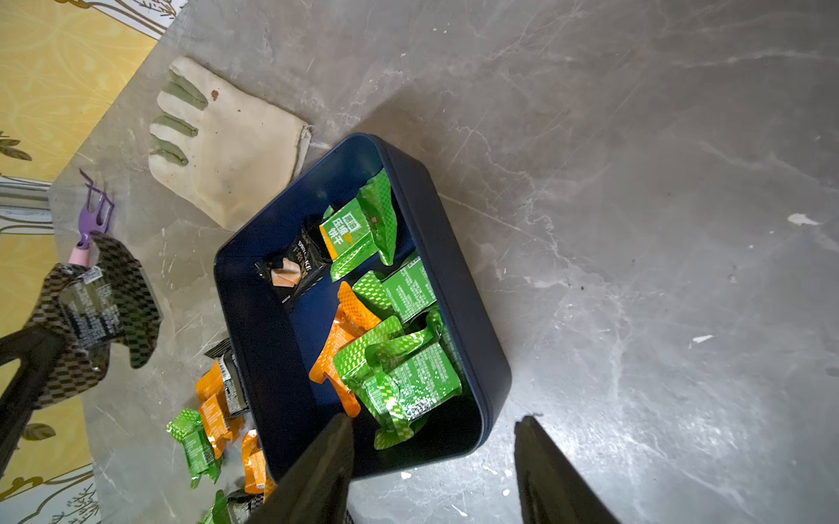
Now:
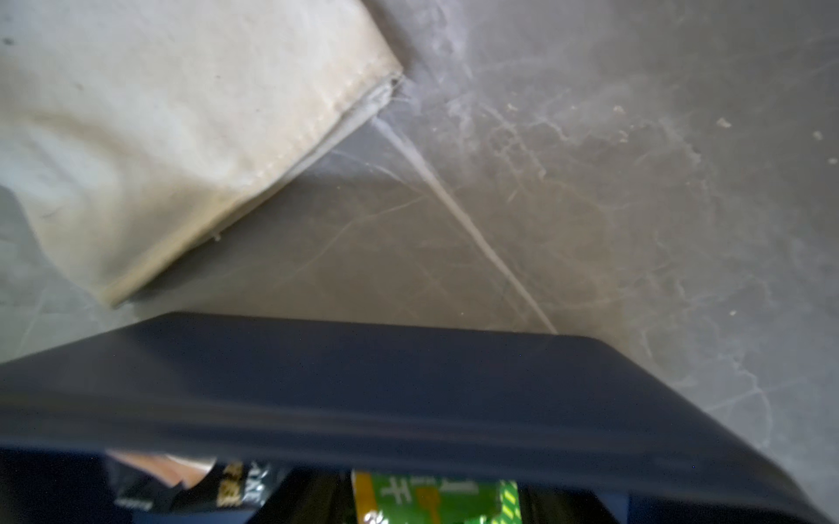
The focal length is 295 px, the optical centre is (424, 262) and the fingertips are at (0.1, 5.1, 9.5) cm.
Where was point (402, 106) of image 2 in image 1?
[315, 133]
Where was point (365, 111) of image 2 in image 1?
[306, 143]
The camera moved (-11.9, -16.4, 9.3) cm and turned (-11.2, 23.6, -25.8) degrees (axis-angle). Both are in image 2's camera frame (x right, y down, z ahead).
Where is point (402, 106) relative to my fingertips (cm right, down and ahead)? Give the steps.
In image 1: (315, 133)
Lens distortion: small
With the camera's turn undone = (315, 133) rotated by (11.2, -23.6, 25.8) degrees = (237, -74)
Parallax in y = -74 - 106 = -180 px
Pixels from centre = -74 - 262 = -336 px
Depth = (focal length * move down - pixels from centre * move ahead) / parallax = (295 * (-16.4) - (-336) * 9.3) / (-180) = (-4838 - (-3124.8)) / (-180) = -1713.2 / (-180) = 9.5 cm
Right of the camera ≈ -0.7 cm
Down from the camera ≈ -4.7 cm
From the fingertips = (right, down, depth) - fingertips = (-0.7, -4.7, 9.5) - (0.1, 5.1, 9.5) = (-0.8, -9.8, 0.0) cm
Between the fingers? no
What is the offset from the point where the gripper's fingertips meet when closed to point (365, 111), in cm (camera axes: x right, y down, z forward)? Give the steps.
In image 1: (306, 143)
Lens distortion: small
With the camera's turn undone = (306, 143) rotated by (11.2, -23.6, 25.8) degrees = (217, -71)
Parallax in y = -71 - 111 = -182 px
Pixels from centre = -71 - 262 = -333 px
Depth = (focal length * move down - pixels from centre * move ahead) / parallax = (295 * (-16.4) - (-333) * 9.3) / (-182) = (-4838 - (-3096.9)) / (-182) = -1741.1 / (-182) = 9.6 cm
Right of the camera ≈ -1.9 cm
Down from the camera ≈ -4.6 cm
From the fingertips = (right, down, depth) - fingertips = (-1.9, -4.6, 9.6) - (0.1, 5.1, 9.5) = (-2.0, -9.7, 0.1) cm
Between the fingers? no
